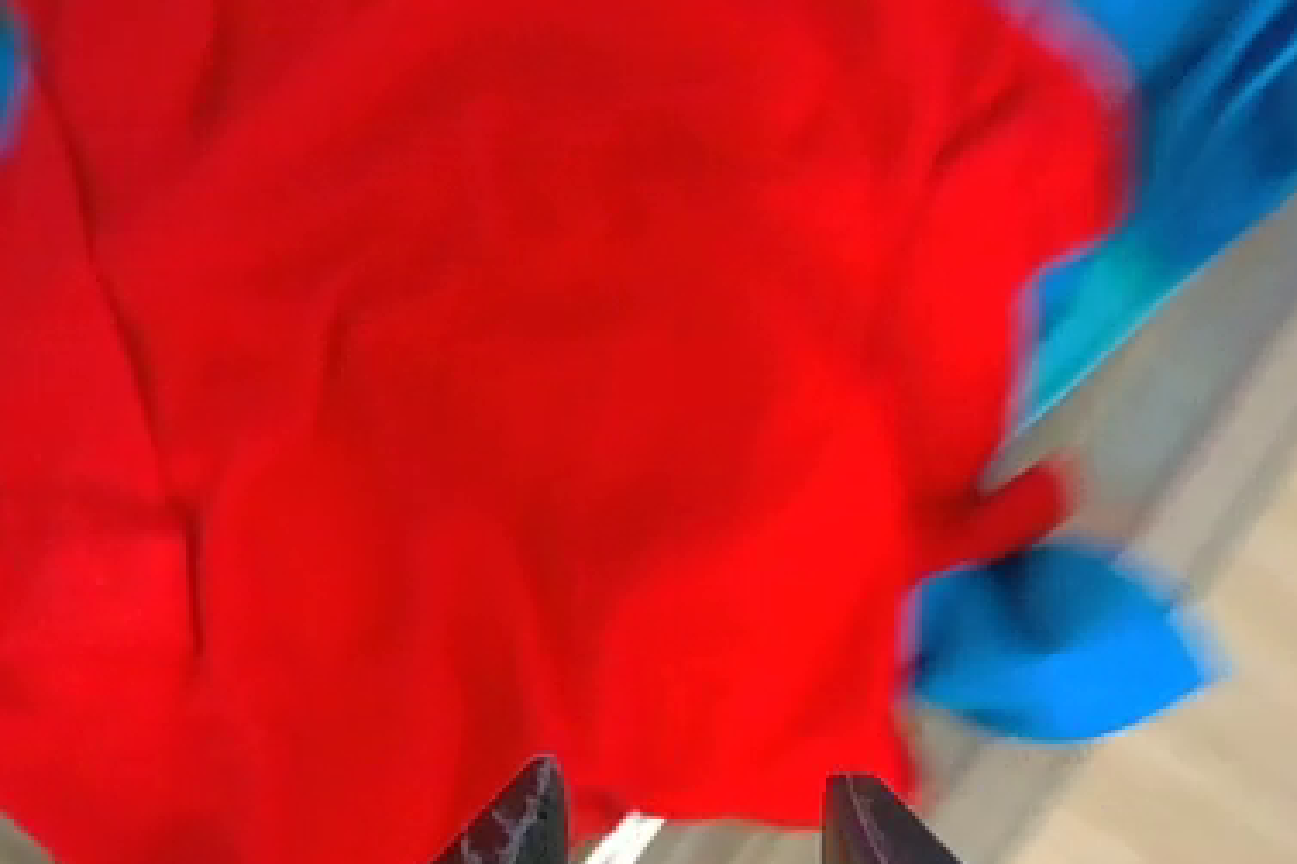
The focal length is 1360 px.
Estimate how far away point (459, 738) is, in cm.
28.0
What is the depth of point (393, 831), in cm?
28.4
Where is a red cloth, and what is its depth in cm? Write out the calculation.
Pixel: (459, 349)
Endpoints: (19, 18), (900, 685)
Span in the image = sqrt((900 - 19)^2 + (685 - 18)^2) = 1105 px
Actual span ≈ 22.2 cm
Distance from the camera = focal length * actual span / span in the image = 1360 * 22.2 / 1105 = 27.3 cm
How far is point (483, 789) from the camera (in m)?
0.280
